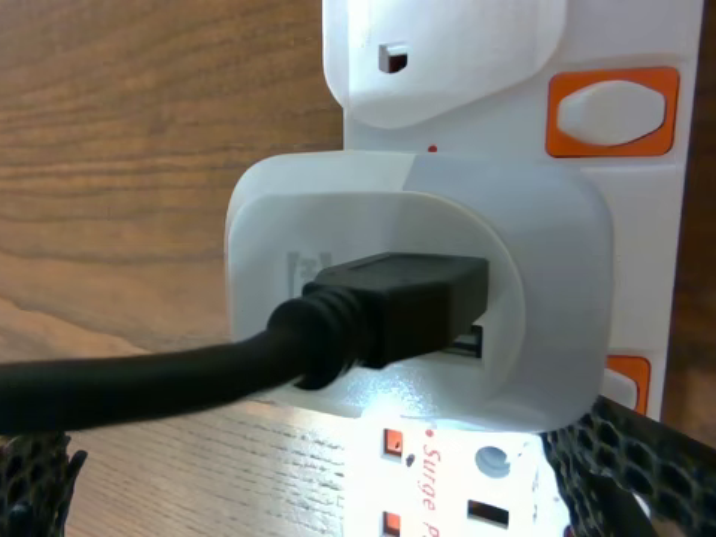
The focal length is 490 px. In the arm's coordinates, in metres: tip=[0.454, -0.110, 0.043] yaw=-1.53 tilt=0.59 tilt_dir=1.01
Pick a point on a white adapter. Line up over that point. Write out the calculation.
White adapter: at (460, 212)
Where the gripper would land: (381, 365)
Offset right in the image ≈ 0.031 m
Offset up in the image ≈ 0.046 m
Image right, in the arm's axes = (cos(yaw), sin(yaw)) = (cos(-1.53), sin(-1.53)) = (0.041, -0.999)
Image up, in the arm's axes = (-sin(yaw), cos(yaw)) = (0.999, 0.041)
Move = offset right × image right + offset up × image up = 0.031 × (0.041, -0.999) + 0.046 × (0.999, 0.041) = (0.047, -0.029) m
Target = tip + move = (0.454, -0.110) + (0.047, -0.029) = (0.501, -0.139) m
Length of the move = √(0.047² + (-0.029)²) = 0.055 m
Lined up to begin with (within 0.02 m)? 0.055 ≥ 0.02, so no
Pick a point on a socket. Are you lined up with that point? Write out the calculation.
Socket: at (472, 478)
Where the gripper would land: (381, 365)
Offset right in the image ≈ 0.030 m
Offset up in the image ≈ -0.013 m
Image right, in the arm's axes = (cos(yaw), sin(yaw)) = (cos(-1.53), sin(-1.53)) = (0.041, -0.999)
Image up, in the arm's axes = (-sin(yaw), cos(yaw)) = (0.999, 0.041)
Move = offset right × image right + offset up × image up = 0.030 × (0.041, -0.999) + (-0.013) × (0.999, 0.041) = (-0.012, -0.031) m
Target = tip + move = (0.454, -0.110) + (-0.012, -0.031) = (0.442, -0.141) m
Length of the move = √((-0.012)² + (-0.031)²) = 0.033 m
Lined up (within 0.02 m)? 0.033 ≥ 0.02, so no
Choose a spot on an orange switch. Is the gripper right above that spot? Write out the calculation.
Orange switch: at (612, 111)
Where the gripper would land: (381, 365)
Offset right in the image ≈ 0.051 m
Offset up in the image ≈ 0.064 m
Image right, in the arm's axes = (cos(yaw), sin(yaw)) = (cos(-1.53), sin(-1.53)) = (0.041, -0.999)
Image up, in the arm's axes = (-sin(yaw), cos(yaw)) = (0.999, 0.041)
Move = offset right × image right + offset up × image up = 0.051 × (0.041, -0.999) + 0.064 × (0.999, 0.041) = (0.066, -0.048) m
Target = tip + move = (0.454, -0.110) + (0.066, -0.048) = (0.520, -0.158) m
Length of the move = √(0.066² + (-0.048)²) = 0.082 m
Lined up (within 0.02 m)? 0.082 ≥ 0.02, so no
